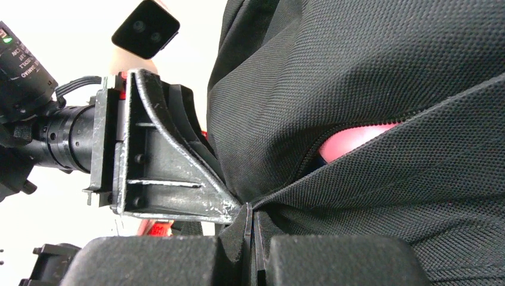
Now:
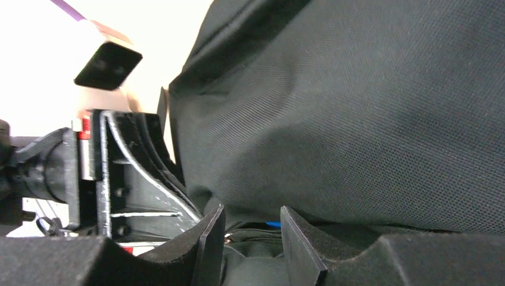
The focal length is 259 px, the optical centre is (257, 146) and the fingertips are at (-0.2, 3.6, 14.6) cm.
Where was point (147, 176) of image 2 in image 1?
[172, 140]
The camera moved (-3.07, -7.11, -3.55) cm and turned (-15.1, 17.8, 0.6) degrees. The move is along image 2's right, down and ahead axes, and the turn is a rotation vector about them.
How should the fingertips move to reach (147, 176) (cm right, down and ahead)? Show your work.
In image 1: (172, 140)
Lens distortion: small
With the camera's turn undone = (172, 140) rotated by (15.1, -17.8, -0.6) degrees = (61, 63)
Parallax in y = 63 - 176 = -113 px
Pixels from centre = 63 - 146 = -83 px
Depth = (focal length × move down - pixels from centre × move ahead) / parallax = (259 × (-7.11) - (-83) × (-3.55)) / (-113) = (-1841.49 - 294.65) / (-113) = -2136.14 / (-113) = 18.9 cm
Right of the camera = (x - centre x) × depth / focal length = (147 - 257) × 18.9 / 259 = -8.0 cm
Down from the camera = (y - centre y) × depth / focal length = (176 - 146) × 18.9 / 259 = 2.2 cm
Offset = (right, down, depth) - fingertips = (-8.0, 2.2, 18.9) - (-0.2, 3.6, 14.6) = (-7.8, -1.4, 4.3) cm
Between the fingers? no
